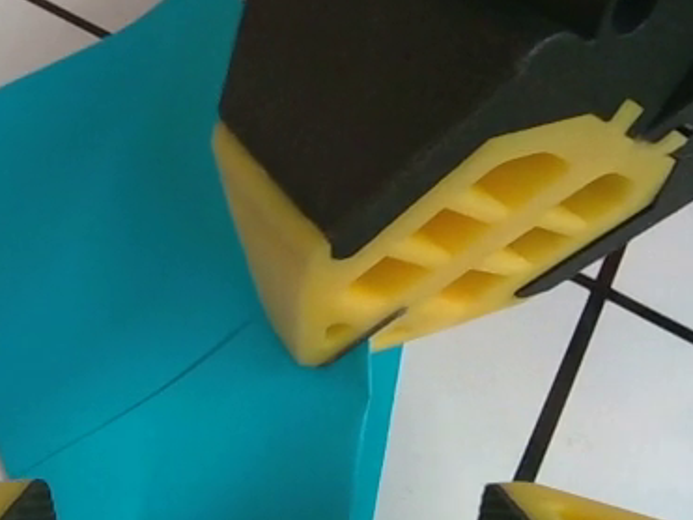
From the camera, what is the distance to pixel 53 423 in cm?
14.1

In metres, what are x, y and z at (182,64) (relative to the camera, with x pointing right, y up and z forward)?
(-0.046, 0.054, 0.200)

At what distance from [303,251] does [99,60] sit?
0.13 metres

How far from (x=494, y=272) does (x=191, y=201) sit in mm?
86

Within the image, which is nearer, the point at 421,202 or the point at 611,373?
the point at 421,202

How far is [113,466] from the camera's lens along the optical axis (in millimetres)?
139

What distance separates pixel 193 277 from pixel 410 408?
55 mm

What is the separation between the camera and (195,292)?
162mm

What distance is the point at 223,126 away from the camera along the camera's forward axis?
0.11 m

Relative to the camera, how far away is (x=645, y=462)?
16.3 centimetres

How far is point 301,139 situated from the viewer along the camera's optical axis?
99 mm

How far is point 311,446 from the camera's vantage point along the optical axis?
0.14 metres

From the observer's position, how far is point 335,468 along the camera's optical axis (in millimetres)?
143

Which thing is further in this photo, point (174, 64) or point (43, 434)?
point (174, 64)

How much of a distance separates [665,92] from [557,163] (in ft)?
0.05

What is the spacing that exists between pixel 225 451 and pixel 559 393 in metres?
0.07

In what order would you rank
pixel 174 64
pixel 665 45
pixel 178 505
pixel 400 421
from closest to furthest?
pixel 665 45, pixel 178 505, pixel 400 421, pixel 174 64

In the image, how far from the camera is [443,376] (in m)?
0.17

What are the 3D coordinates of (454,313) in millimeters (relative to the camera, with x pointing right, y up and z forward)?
(17, -8, 122)

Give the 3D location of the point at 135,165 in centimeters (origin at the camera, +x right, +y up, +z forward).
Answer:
(-5.3, 2.3, 17.9)

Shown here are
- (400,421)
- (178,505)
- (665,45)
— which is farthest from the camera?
(400,421)
